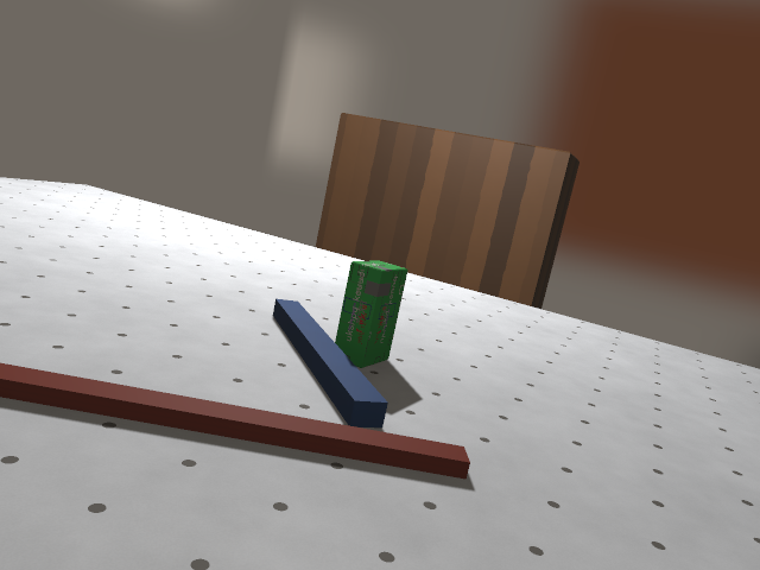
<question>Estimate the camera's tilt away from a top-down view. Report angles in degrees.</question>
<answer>80</answer>
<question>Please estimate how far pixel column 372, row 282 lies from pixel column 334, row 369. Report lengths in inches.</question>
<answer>3.2</answer>
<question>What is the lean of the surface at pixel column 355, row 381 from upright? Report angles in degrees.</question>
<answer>90</answer>
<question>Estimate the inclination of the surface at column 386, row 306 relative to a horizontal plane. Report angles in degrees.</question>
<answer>90</answer>
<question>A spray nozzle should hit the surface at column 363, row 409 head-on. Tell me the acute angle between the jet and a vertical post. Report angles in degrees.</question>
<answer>90</answer>
